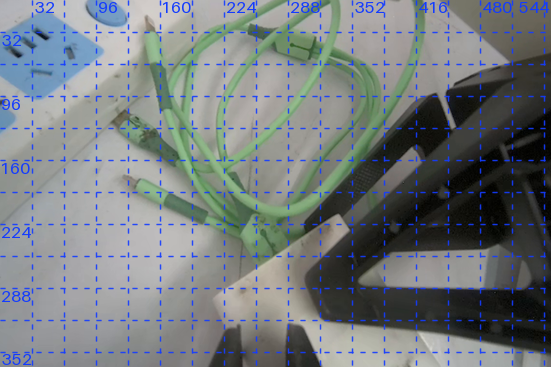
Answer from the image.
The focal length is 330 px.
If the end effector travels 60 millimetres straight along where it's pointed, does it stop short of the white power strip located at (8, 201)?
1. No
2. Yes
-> 1.
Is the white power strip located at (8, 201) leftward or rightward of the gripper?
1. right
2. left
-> 2.
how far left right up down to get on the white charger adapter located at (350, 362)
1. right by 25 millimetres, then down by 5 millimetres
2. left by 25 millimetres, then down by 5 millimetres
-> 1.
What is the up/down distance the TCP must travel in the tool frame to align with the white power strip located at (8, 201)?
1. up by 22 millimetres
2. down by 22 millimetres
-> 1.
